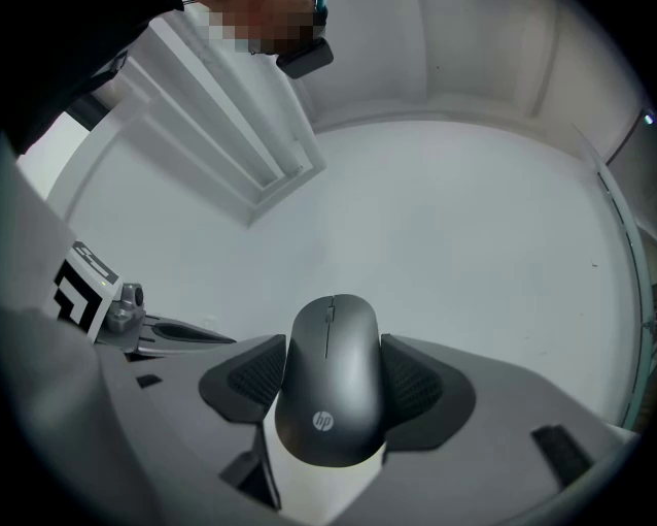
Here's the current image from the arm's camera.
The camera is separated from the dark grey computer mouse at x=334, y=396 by 6.0 cm.
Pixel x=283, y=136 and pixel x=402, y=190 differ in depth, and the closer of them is pixel x=402, y=190.
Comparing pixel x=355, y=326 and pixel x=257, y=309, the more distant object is pixel x=257, y=309.
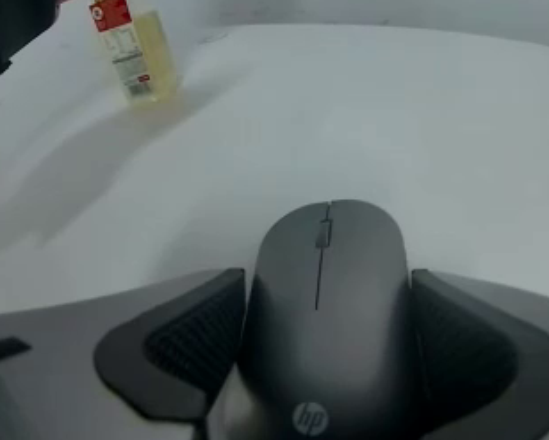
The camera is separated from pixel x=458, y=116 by 19.0 cm.
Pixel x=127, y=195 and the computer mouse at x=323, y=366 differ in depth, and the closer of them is the computer mouse at x=323, y=366.
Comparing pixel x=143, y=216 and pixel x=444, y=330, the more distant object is pixel x=143, y=216.
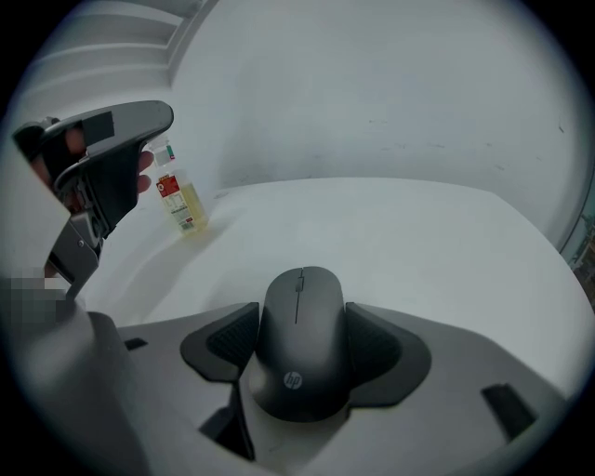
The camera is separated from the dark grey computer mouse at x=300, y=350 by 6.3 cm.
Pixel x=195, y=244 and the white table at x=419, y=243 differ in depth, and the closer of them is the white table at x=419, y=243.
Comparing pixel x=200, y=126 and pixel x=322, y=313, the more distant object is pixel x=200, y=126.
